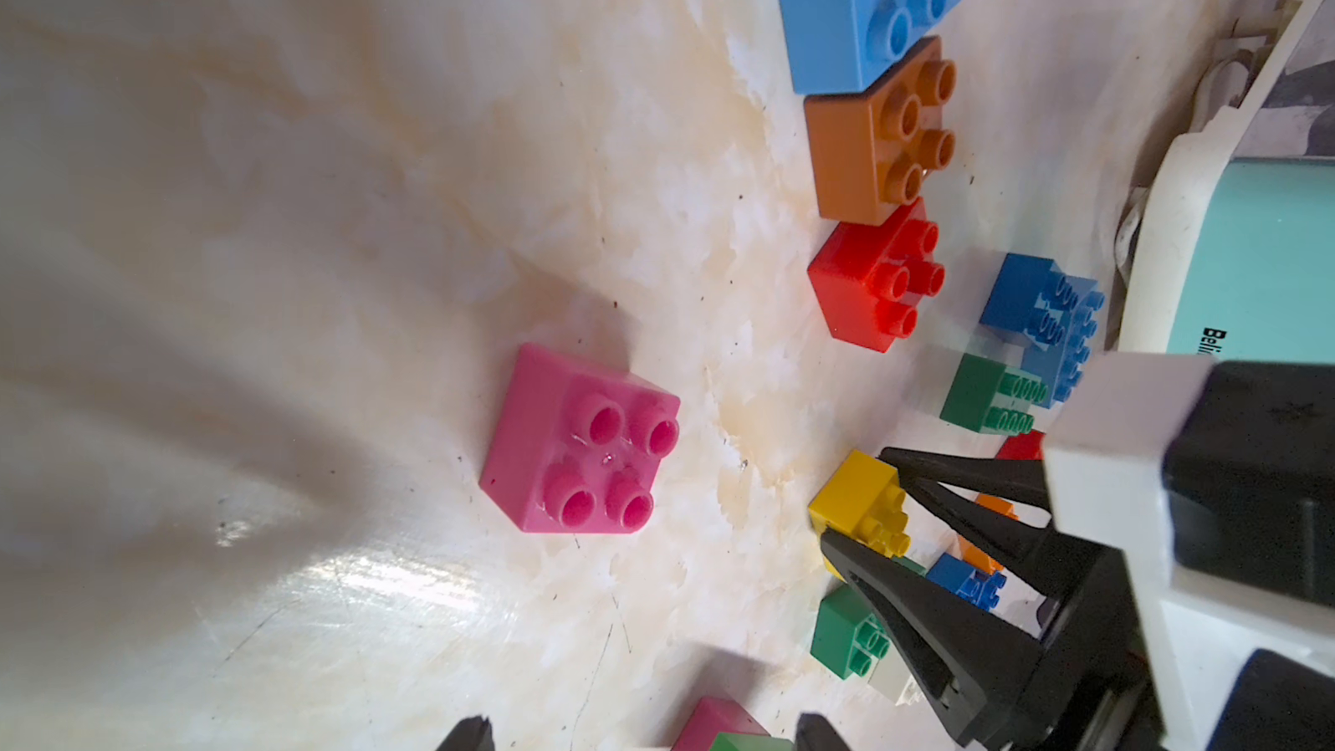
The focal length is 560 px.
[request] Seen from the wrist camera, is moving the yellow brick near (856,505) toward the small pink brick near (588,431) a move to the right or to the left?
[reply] left
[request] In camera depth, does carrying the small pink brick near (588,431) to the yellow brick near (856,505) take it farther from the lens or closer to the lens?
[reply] farther
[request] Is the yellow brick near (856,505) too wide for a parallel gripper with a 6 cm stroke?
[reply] nope
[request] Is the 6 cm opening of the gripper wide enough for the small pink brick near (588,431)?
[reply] yep
